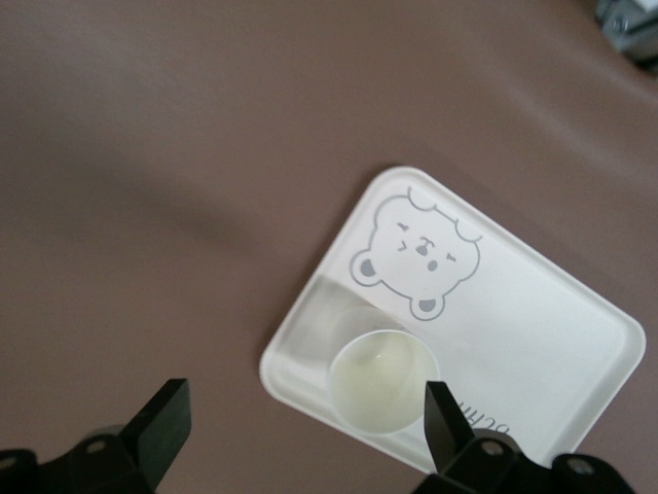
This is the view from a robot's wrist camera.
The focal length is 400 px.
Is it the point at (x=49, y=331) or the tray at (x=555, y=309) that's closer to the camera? The point at (x=49, y=331).
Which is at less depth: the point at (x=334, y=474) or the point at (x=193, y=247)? The point at (x=193, y=247).
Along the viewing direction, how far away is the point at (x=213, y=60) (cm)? 29.3 cm.
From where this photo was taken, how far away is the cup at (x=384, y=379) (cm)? 33.7 cm.
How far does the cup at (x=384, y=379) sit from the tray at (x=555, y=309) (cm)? 17.4 cm.
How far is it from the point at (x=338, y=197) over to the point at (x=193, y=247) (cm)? 12.2 cm.
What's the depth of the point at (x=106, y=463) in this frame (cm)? 9.6 cm.
